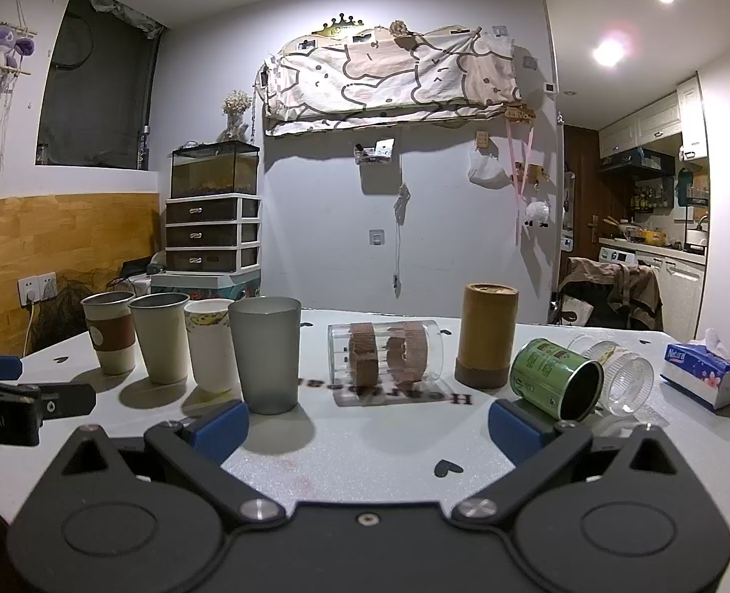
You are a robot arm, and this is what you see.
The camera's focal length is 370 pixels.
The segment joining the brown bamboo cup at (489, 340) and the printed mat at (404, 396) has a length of 117 mm.
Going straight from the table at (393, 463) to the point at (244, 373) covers 169 mm.
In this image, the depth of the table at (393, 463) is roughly 284 mm.
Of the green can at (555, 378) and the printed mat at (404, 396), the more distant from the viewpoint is the printed mat.
